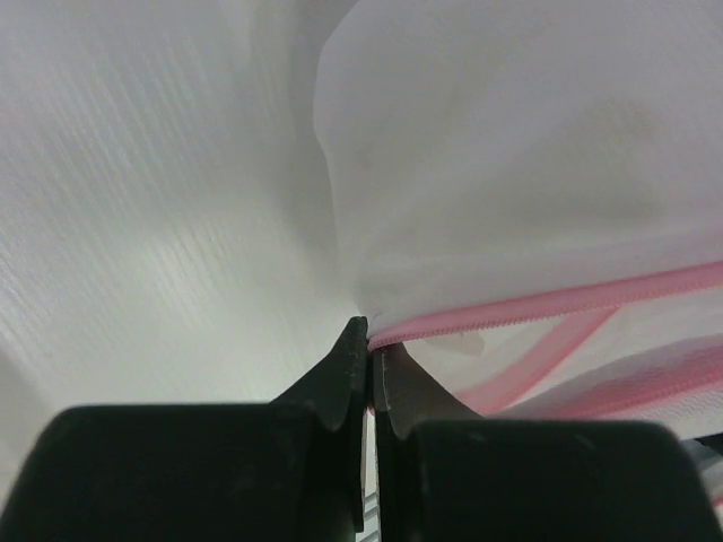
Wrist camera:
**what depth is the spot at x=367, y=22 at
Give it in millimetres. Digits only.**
196

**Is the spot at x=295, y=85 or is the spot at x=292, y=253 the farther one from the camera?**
spot at x=292, y=253

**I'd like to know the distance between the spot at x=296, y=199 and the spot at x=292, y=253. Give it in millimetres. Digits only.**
29

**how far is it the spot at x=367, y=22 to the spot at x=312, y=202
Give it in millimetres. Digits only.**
86

